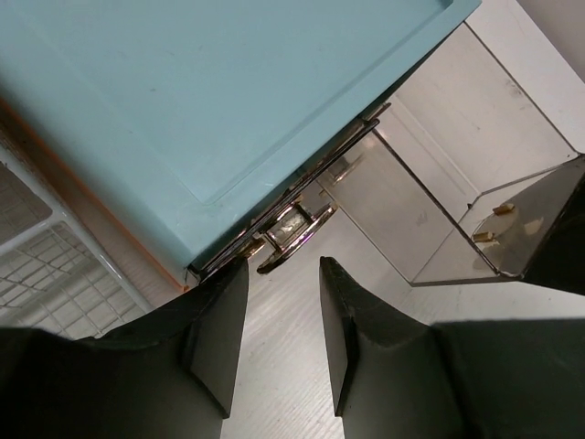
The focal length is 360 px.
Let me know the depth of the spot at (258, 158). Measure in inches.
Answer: 4.0 inches
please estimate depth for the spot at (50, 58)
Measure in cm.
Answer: 9.1 centimetres
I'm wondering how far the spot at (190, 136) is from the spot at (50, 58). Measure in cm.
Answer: 3.9 centimetres
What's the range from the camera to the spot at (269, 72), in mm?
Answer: 111 millimetres
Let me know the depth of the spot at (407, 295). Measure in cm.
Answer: 27.3 centimetres
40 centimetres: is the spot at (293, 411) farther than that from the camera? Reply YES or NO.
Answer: NO
